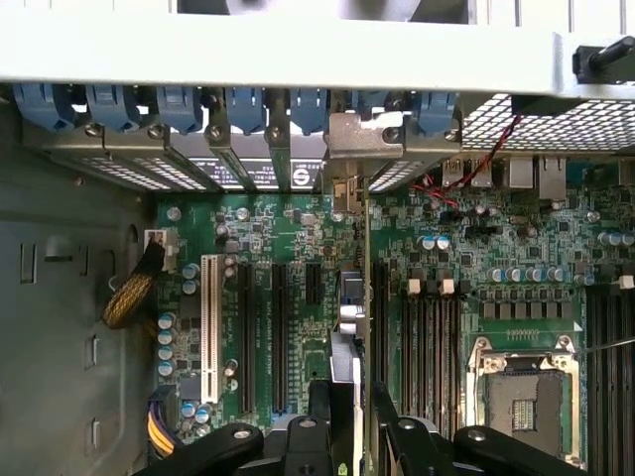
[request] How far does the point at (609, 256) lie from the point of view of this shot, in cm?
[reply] 25.6 centimeters
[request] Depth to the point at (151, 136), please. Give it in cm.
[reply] 13.1 centimeters
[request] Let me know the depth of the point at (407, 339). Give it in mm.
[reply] 244 millimeters
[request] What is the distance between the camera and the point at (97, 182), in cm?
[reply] 18.0 centimeters
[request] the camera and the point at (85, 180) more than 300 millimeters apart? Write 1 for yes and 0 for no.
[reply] 0
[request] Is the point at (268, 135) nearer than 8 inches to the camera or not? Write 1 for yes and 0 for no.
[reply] 1
